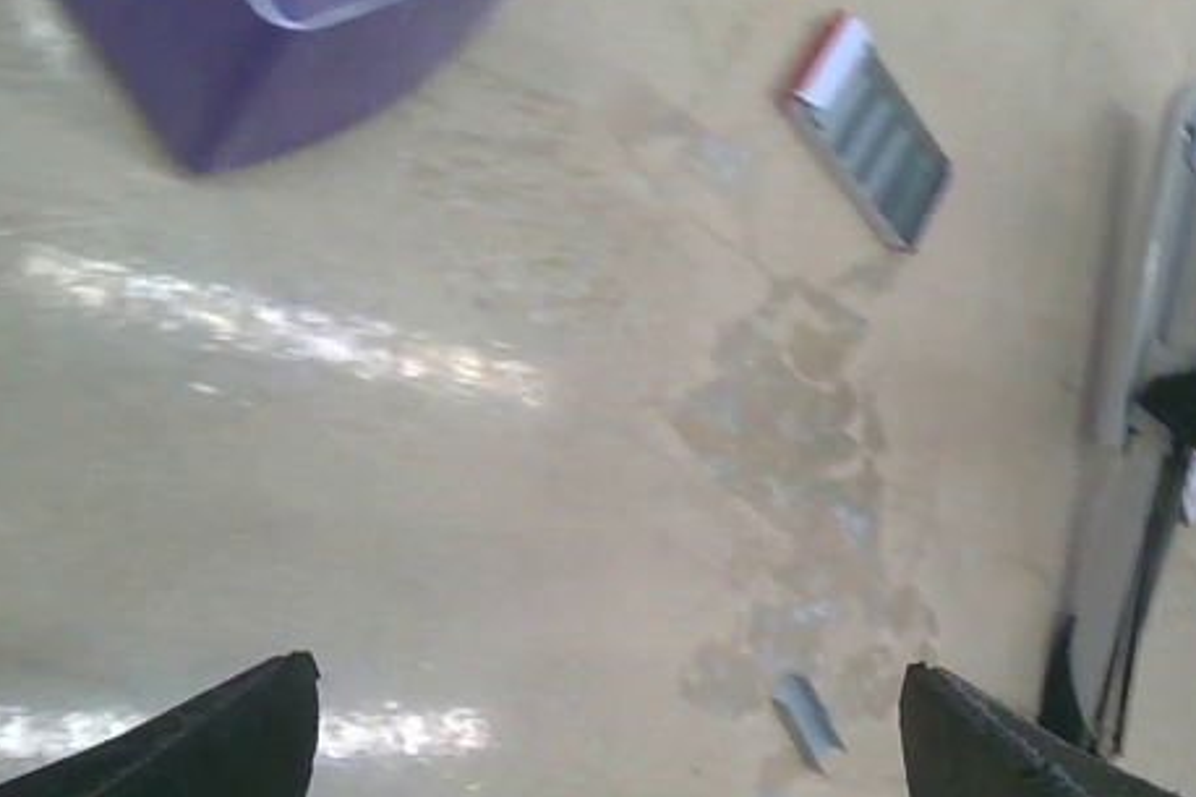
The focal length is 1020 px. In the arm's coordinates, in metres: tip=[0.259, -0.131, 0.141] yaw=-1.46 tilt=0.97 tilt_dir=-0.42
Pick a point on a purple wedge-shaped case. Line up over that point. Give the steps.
Purple wedge-shaped case: pixel (262, 11)
Where the gripper would land: (315, 591)
Gap right in the image ≈ -0.033 m
Gap up in the image ≈ 0.105 m
Image right, in the arm's axes = (cos(yaw), sin(yaw)) = (cos(-1.46), sin(-1.46)) = (0.111, -0.994)
Image up, in the arm's axes = (-sin(yaw), cos(yaw)) = (0.994, 0.111)
Move = gap right × image right + gap up × image up = -0.033 × (0.111, -0.994) + 0.105 × (0.994, 0.111) = (0.101, 0.044) m
Goal = tip + move = (0.259, -0.131) + (0.101, 0.044) = (0.360, -0.087) m
Distance to move = √(0.101² + 0.044²) = 0.110 m
Lined up before moving (within 0.02 m)? 0.110 ≥ 0.02, so no
